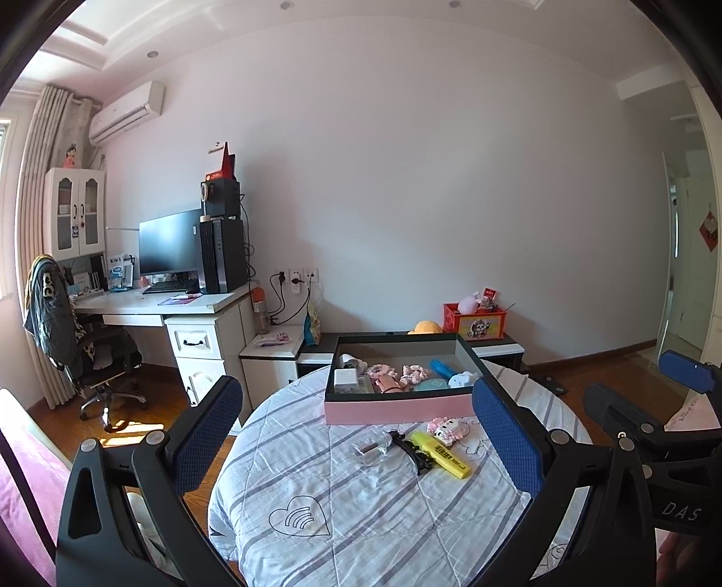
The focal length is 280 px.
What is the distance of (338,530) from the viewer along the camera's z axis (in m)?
0.215

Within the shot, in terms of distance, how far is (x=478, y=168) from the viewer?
141.9 cm

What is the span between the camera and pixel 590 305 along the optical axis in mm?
1573

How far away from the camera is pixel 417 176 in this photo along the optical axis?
1.445m

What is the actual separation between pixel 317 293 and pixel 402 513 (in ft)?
4.631

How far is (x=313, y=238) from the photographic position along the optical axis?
153.1cm

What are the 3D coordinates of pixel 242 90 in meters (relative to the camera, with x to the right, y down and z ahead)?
(-0.733, -1.351, 1.325)

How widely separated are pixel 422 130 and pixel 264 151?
0.936 m

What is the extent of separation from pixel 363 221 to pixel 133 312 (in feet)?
4.379

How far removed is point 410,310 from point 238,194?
1.183m

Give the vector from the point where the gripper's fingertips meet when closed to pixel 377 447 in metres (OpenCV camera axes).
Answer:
(0.031, 0.170, 0.211)

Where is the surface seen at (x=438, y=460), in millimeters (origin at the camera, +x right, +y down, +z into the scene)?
(109, 211, 305)

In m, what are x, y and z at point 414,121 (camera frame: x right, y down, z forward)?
(0.349, -1.036, 1.371)

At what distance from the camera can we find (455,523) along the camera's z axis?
0.690 ft

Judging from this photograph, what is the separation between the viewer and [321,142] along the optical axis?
1413 mm

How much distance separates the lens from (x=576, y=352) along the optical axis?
5.462 feet

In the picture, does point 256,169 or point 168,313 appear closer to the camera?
point 168,313

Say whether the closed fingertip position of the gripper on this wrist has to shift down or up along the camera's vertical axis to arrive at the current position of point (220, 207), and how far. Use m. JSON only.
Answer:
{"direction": "up", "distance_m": 0.490}

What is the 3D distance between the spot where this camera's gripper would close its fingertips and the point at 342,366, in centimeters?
40.3

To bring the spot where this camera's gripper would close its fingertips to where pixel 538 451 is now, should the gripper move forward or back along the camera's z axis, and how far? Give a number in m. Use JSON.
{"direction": "back", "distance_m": 0.073}

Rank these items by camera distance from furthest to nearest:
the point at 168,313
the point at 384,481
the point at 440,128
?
the point at 440,128
the point at 168,313
the point at 384,481

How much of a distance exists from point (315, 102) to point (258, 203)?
2.341 ft

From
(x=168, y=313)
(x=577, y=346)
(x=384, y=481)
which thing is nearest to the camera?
(x=384, y=481)

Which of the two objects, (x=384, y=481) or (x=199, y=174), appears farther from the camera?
(x=199, y=174)

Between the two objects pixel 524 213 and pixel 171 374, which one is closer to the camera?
pixel 524 213

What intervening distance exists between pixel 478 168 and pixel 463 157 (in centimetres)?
10.8

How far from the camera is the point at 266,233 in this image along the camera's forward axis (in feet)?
5.007
